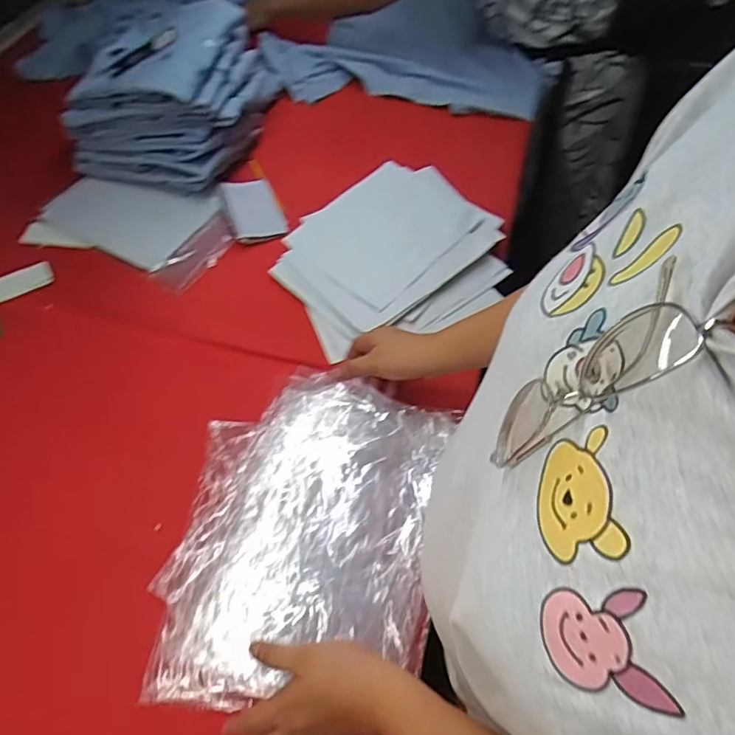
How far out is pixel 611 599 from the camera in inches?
7.88

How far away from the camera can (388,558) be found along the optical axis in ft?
1.900

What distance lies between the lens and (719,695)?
16.5 cm

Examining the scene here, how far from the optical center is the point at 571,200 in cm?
136.2

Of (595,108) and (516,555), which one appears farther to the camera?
(595,108)

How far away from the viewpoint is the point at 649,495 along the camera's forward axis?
20.1 centimetres

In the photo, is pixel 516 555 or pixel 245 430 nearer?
pixel 516 555

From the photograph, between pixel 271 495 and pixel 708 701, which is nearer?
pixel 708 701

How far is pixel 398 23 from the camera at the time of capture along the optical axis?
1.095 meters

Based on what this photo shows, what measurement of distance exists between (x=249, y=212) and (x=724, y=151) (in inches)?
33.11

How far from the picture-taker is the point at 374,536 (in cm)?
59.4

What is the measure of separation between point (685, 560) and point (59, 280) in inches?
34.54

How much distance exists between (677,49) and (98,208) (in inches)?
62.97

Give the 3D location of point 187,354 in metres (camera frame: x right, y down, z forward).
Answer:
(-0.251, -0.018, 0.721)

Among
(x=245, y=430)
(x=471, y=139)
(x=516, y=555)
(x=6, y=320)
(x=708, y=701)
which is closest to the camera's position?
(x=708, y=701)

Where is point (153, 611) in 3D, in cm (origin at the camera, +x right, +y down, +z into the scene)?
(-22.8, 25.9, 55.0)

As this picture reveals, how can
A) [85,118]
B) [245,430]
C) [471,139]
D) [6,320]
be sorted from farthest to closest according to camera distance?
[471,139] → [85,118] → [6,320] → [245,430]

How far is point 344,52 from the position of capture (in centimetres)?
111.3

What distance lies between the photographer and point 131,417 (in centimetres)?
69.0

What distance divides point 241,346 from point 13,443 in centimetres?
33.2

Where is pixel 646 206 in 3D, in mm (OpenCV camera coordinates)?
(142, -82, 263)

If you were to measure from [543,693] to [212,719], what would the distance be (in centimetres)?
41.0

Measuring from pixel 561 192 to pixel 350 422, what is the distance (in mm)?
988
